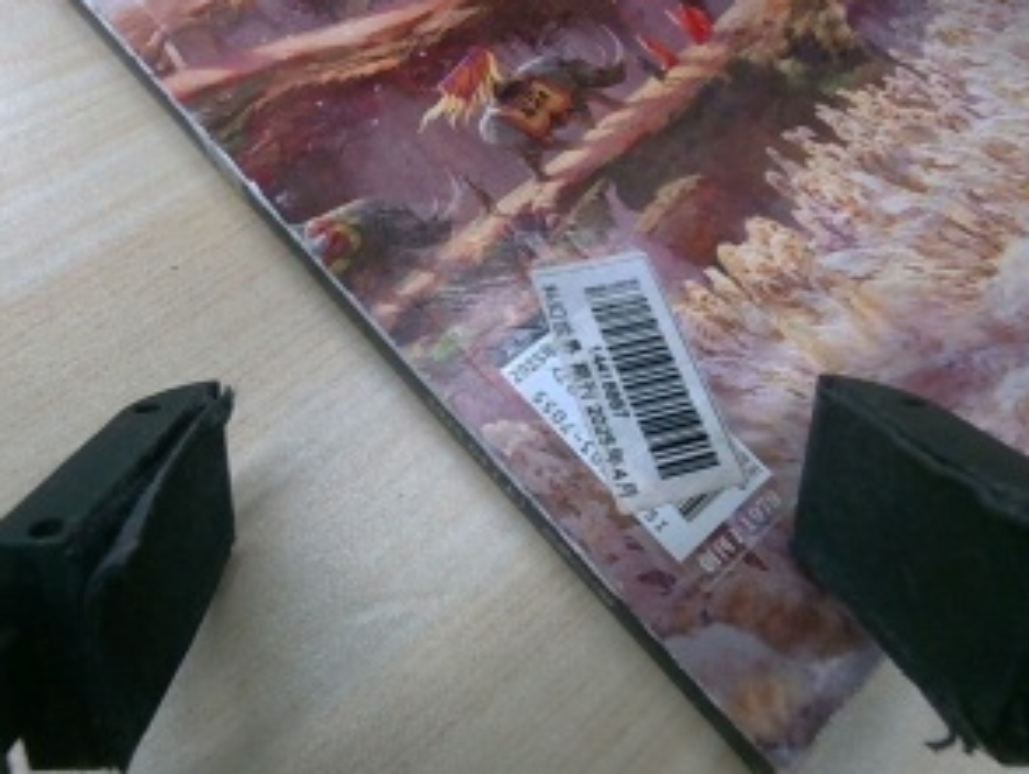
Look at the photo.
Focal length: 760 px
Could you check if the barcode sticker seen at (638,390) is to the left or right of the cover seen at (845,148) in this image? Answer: left
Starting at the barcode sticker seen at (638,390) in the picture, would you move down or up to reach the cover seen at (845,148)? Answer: up
